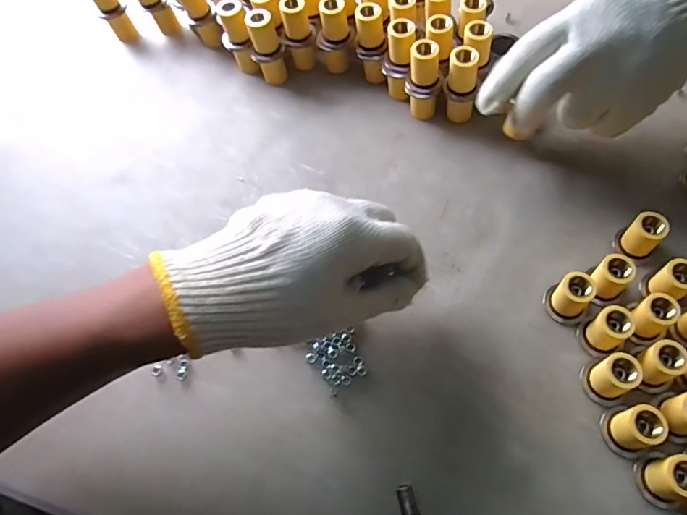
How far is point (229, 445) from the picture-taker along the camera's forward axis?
1.042ft

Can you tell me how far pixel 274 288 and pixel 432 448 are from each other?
14.4cm

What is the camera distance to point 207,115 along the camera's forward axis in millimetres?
453

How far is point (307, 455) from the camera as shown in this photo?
12.02 inches

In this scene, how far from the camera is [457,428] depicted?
0.292m

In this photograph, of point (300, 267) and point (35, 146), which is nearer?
point (300, 267)

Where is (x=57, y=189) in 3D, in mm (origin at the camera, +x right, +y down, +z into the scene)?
(-238, -58, 430)

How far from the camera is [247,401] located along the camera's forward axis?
32.6cm

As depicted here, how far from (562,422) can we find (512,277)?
0.344 feet

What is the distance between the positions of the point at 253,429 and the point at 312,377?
0.050 m

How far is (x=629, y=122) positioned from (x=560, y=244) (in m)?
0.097

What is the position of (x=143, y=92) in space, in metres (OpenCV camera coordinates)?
(-0.188, -0.158, 0.480)

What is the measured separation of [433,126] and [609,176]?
15.2 cm

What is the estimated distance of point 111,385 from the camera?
0.335 metres

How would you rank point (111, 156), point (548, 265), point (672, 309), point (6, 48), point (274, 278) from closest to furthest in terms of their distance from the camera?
point (274, 278), point (672, 309), point (548, 265), point (111, 156), point (6, 48)

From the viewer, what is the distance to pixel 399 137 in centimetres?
41.5

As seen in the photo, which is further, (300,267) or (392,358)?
(392,358)

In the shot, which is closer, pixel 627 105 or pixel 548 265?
pixel 627 105

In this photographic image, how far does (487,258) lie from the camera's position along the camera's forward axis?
1.155 ft

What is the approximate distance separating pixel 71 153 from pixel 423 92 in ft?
1.031

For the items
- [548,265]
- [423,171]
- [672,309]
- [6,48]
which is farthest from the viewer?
[6,48]

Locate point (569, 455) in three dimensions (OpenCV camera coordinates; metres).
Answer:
(0.138, 0.120, 0.277)

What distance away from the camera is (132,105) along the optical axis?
18.47 inches
